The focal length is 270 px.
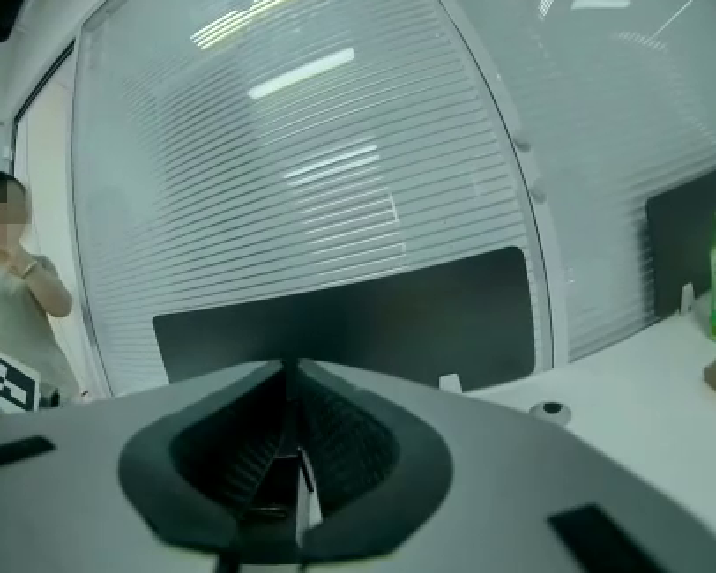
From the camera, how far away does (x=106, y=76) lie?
0.469 m

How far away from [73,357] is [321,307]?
1978mm

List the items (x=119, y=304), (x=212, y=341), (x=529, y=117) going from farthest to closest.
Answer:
(x=119, y=304), (x=212, y=341), (x=529, y=117)

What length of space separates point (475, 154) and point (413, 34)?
0.912 ft

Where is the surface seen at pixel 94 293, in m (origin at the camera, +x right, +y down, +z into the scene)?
(-0.831, 0.066, 0.604)

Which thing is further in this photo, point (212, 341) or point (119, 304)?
point (119, 304)

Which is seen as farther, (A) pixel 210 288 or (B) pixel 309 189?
(A) pixel 210 288

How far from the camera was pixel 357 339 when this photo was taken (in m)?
0.490

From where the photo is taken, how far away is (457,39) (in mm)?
390

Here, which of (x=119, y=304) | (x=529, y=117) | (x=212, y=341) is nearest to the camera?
(x=529, y=117)

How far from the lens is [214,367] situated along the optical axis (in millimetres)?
539

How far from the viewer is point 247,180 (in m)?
0.492

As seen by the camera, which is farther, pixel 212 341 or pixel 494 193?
pixel 212 341

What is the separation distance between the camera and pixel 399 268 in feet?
1.614

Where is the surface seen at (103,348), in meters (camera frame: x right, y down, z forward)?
(-0.811, 0.252, 0.635)

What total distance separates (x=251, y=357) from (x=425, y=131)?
0.557 m

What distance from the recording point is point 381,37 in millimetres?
405

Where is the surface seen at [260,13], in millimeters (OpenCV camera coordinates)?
(-203, -663, 408)

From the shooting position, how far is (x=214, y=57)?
44.0cm

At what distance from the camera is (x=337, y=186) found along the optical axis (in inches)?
18.78

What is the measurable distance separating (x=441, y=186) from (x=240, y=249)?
0.417 metres

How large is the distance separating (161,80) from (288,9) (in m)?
0.411

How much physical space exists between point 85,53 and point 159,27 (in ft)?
1.728
